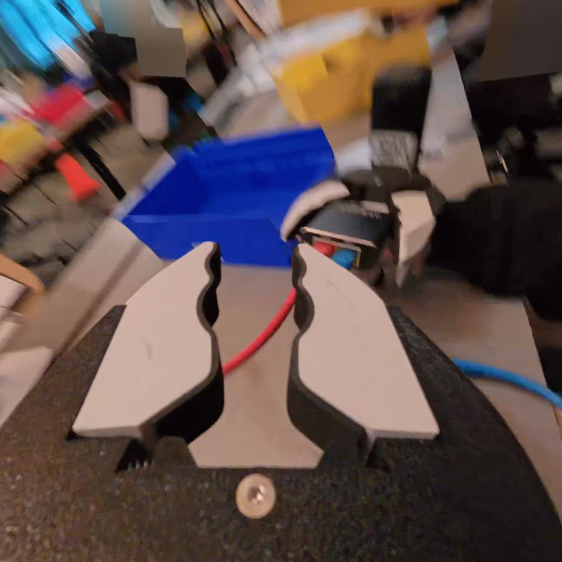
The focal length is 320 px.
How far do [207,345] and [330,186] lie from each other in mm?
238

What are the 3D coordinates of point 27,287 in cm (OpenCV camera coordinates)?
(-35.4, 0.8, 42.4)

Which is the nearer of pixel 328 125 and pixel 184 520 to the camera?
pixel 184 520

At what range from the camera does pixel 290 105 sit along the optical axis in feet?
2.477

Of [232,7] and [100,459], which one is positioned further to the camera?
[232,7]

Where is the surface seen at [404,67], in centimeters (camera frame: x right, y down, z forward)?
(9.6, -17.0, 26.0)

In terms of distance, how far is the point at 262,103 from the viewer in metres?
0.980

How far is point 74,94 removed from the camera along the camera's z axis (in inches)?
72.70

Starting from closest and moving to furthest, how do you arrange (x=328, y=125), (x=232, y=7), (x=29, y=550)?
(x=29, y=550) → (x=328, y=125) → (x=232, y=7)

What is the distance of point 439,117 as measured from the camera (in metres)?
0.585

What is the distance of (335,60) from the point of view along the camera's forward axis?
0.752 meters

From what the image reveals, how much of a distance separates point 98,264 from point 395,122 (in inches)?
23.59

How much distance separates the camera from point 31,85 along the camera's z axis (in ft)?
11.881

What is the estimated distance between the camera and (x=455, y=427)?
0.066m

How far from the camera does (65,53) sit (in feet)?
14.637

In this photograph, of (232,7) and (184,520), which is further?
(232,7)

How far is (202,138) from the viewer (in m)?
0.861

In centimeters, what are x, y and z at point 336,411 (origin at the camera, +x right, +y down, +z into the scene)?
(1.1, 2.6, 6.7)

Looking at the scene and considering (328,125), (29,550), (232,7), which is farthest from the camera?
(232,7)

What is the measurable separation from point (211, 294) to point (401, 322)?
2.16 inches

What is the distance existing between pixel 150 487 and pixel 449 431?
2.16 inches

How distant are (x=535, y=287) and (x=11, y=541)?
371 millimetres

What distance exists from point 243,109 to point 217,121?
0.299 ft
